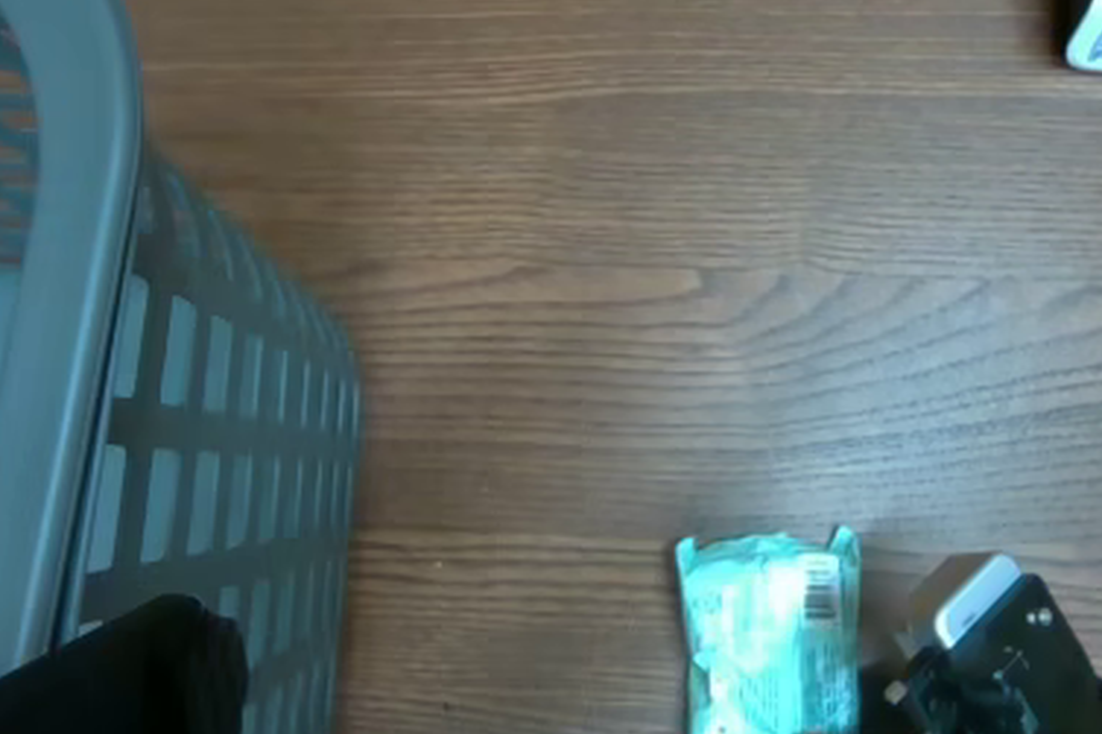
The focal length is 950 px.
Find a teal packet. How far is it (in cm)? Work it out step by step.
Position in the image: (770, 583)
Edges: (691, 684), (857, 684)
Size in the image = 857 − 691 = 166 px
Actual size ≈ 6.8 cm
Distance from the camera = focal length × actual size ÷ size in the image = 950 × 6.8 ÷ 166 = 38.9 cm
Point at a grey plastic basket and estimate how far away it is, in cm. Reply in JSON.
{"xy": [48, 378], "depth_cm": 15.2}
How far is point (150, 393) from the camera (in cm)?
20.3
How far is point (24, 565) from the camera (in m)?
0.148
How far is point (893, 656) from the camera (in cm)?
40.7
